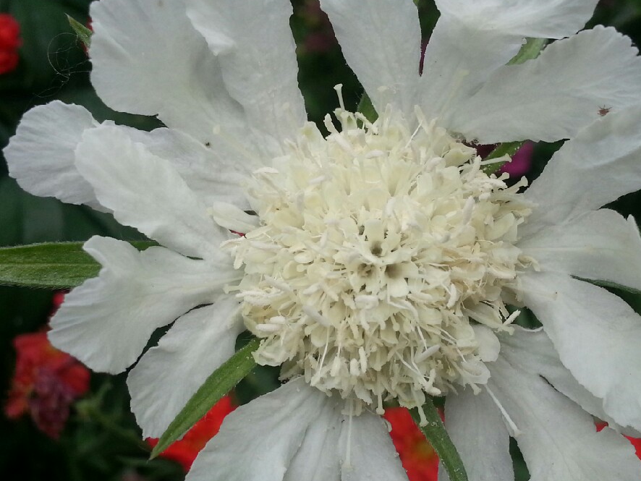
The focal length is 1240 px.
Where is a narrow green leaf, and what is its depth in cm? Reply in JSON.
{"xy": [209, 394], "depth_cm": 11.6}
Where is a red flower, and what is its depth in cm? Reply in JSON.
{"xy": [44, 383], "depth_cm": 16.8}
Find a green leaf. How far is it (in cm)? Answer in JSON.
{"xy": [446, 453], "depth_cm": 12.0}
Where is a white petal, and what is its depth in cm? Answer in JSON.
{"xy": [252, 41], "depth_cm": 12.4}
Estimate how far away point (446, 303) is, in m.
0.120
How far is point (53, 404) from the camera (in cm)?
16.9
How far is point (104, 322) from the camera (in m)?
0.115
